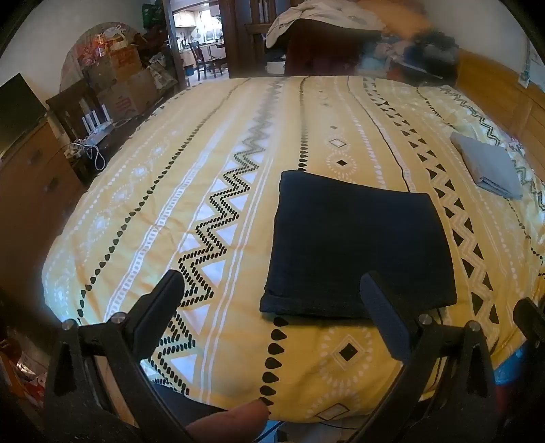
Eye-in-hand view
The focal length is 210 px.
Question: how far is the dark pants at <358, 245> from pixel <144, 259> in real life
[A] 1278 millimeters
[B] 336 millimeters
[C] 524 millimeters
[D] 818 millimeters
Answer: B

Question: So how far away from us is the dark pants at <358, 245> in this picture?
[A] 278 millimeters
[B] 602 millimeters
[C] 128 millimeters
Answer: A

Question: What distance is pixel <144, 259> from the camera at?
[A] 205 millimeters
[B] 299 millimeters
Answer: B

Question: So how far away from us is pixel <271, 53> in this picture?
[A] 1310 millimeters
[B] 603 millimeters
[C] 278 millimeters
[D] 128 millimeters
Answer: A

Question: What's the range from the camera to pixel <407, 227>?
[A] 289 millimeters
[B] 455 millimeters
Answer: A

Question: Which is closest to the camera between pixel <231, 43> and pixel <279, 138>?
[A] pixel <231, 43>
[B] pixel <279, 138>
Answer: B

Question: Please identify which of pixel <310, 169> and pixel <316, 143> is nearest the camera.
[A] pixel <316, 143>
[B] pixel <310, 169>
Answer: B

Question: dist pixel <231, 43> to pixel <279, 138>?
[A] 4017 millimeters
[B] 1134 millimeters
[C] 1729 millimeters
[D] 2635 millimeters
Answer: C

